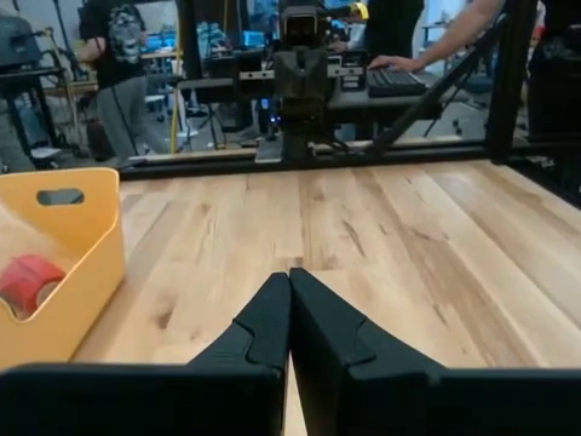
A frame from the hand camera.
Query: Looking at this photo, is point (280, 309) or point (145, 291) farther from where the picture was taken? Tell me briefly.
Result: Point (145, 291) is the more distant one.
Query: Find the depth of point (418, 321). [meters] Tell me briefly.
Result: It's about 0.343 metres away.
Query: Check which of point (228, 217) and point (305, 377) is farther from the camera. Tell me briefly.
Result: Point (228, 217) is deeper.
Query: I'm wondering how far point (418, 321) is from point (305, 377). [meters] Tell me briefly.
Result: Around 0.284 metres.
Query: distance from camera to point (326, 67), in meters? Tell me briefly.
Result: About 0.541 metres.
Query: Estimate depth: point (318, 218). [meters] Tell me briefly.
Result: Depth: 0.517 metres.
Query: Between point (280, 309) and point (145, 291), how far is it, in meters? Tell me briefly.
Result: ~0.350 metres
